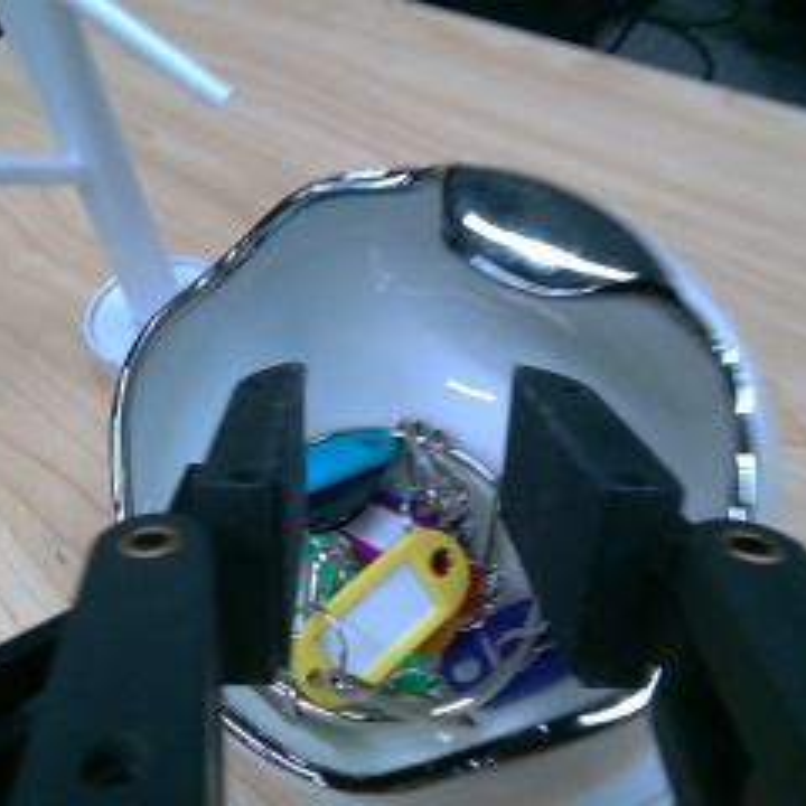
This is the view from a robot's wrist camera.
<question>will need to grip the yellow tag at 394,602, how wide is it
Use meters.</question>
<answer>0.019 m</answer>
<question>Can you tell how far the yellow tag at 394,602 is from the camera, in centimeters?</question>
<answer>16.3 cm</answer>
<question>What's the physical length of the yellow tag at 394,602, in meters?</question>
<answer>0.048 m</answer>
